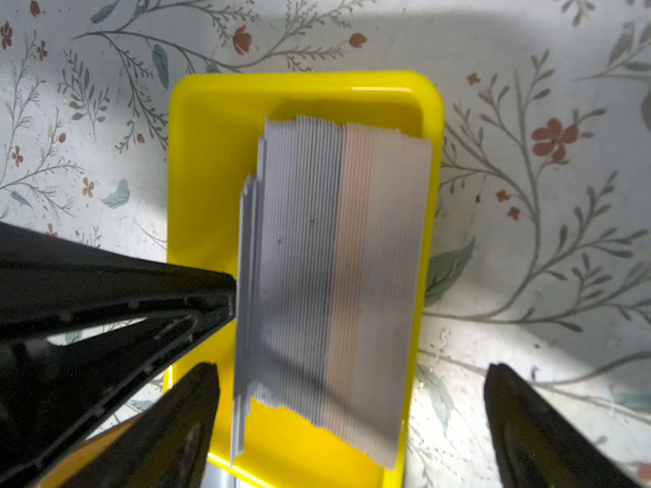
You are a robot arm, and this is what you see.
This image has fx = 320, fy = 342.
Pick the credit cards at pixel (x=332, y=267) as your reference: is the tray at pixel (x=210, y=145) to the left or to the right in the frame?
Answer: left
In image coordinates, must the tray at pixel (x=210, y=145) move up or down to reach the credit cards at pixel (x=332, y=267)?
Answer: down
